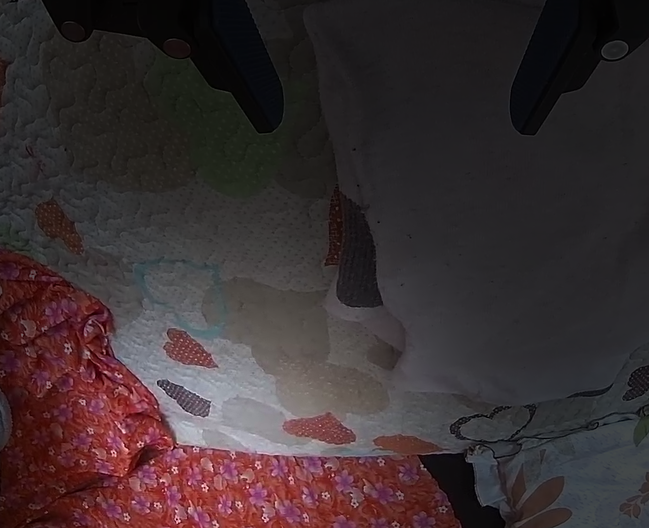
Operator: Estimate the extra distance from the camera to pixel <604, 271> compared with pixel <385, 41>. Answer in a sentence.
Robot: The gap is 3.3 cm.
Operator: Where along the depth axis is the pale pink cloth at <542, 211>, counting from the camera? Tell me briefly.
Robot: Depth: 15.7 cm.
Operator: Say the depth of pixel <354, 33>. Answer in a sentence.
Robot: Pixel <354, 33> sits about 13.1 cm away.
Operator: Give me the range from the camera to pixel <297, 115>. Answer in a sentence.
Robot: Pixel <297, 115> sits about 18.5 cm away.
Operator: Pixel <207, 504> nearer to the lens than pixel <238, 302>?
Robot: No
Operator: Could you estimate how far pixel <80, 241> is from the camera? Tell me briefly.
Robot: Around 28.9 cm.
